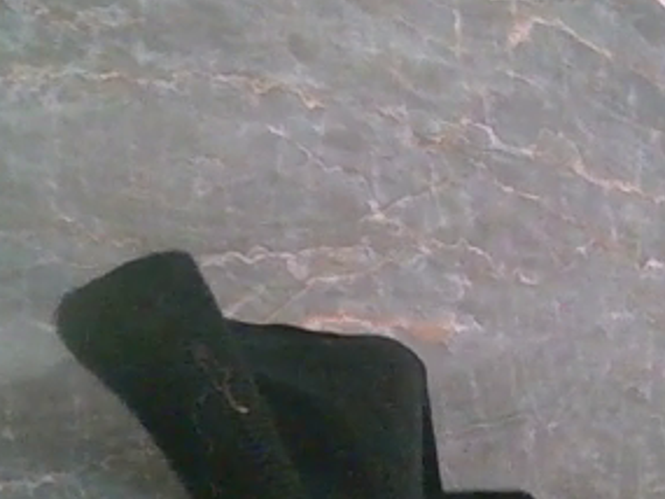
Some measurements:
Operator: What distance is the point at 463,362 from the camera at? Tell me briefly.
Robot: The camera is 39.7cm from the point at 463,362.
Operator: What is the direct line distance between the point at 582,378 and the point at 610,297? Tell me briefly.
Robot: I'd say 4.8cm.
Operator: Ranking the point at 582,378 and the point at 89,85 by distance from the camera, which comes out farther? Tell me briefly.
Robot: The point at 582,378 is more distant.
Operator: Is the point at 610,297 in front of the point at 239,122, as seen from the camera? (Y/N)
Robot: N.
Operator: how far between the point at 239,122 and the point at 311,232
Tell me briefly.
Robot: My estimate is 5.1cm.
